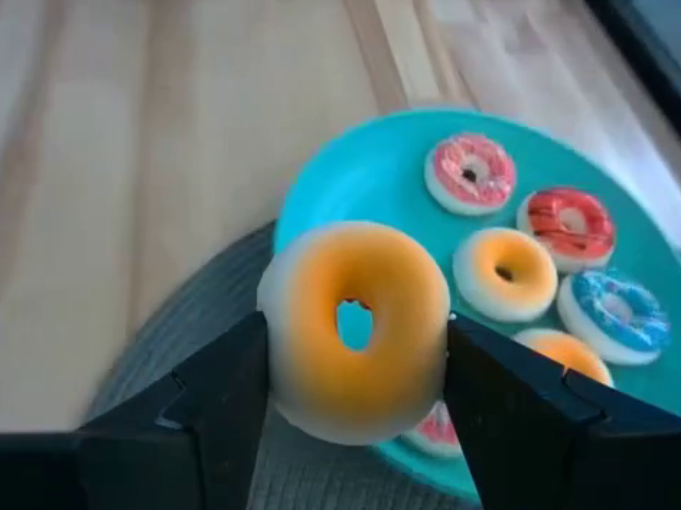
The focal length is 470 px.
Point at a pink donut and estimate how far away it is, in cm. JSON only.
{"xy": [469, 164], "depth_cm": 25.6}
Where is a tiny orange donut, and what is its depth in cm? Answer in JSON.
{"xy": [354, 396], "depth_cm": 9.6}
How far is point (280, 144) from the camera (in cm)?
27.5
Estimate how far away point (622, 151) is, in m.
0.304
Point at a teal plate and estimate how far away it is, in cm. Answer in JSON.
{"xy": [359, 179], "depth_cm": 25.3}
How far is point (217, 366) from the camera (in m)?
0.077
